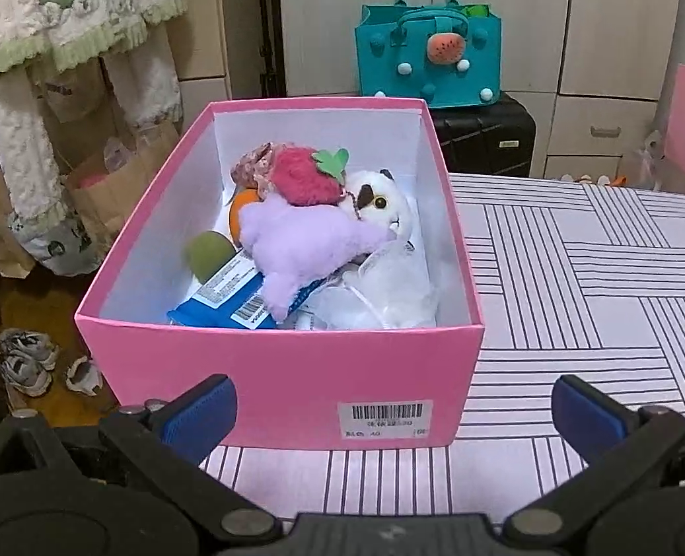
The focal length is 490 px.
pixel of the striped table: column 648, row 293
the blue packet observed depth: 34.4 cm
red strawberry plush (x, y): column 308, row 177
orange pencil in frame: no
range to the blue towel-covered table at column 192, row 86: no blue towel-covered table visible
